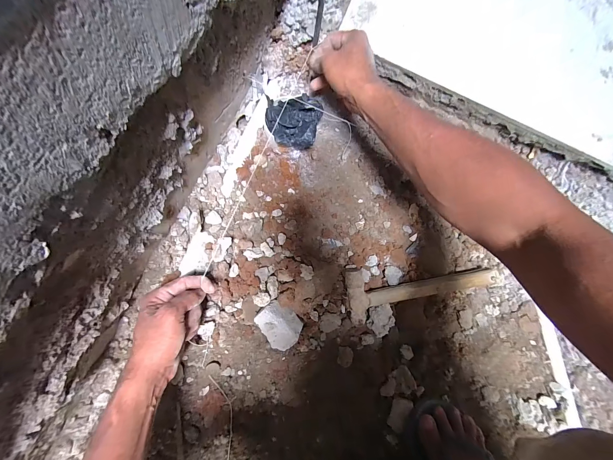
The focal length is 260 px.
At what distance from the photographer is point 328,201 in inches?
18.52

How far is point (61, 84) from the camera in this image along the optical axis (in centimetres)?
14.4

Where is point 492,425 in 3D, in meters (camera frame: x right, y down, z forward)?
(0.344, 0.362, 0.475)

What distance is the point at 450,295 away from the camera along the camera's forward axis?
1.601 feet

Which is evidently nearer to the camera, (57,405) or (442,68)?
(57,405)

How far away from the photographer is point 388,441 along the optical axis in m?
0.445

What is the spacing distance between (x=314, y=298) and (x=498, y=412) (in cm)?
41.4

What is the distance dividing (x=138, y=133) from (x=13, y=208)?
12.6cm

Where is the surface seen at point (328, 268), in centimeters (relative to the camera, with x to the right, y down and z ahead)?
(3.6, 6.5, 42.8)

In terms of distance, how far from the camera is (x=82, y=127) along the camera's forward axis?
0.167 metres

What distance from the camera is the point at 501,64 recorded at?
0.547 m

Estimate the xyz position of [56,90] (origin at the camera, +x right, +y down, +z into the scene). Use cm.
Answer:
(-13.9, -7.7, 14.3)

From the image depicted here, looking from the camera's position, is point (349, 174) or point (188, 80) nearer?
point (188, 80)

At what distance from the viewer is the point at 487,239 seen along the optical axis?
0.278 metres

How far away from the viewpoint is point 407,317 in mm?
474

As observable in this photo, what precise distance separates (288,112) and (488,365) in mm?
593

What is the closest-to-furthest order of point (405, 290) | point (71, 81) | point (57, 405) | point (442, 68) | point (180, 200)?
point (71, 81)
point (57, 405)
point (180, 200)
point (405, 290)
point (442, 68)

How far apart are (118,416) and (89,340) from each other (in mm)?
92

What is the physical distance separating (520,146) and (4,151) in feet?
2.308

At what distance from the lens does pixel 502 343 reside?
0.491m

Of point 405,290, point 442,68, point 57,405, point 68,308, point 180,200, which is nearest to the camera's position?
point 68,308

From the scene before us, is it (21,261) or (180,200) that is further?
(180,200)

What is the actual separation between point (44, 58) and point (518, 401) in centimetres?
74.5
